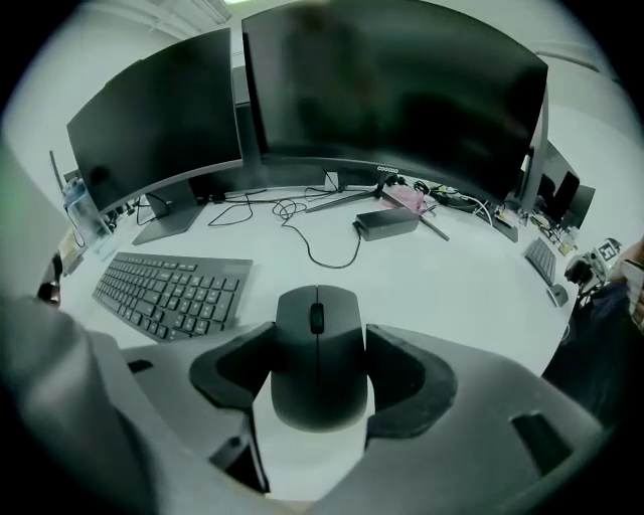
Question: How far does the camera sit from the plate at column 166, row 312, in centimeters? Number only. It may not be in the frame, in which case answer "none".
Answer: none

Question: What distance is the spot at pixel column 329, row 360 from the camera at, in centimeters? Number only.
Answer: 7

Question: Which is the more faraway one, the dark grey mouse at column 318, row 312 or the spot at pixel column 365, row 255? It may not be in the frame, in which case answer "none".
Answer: spot at pixel column 365, row 255

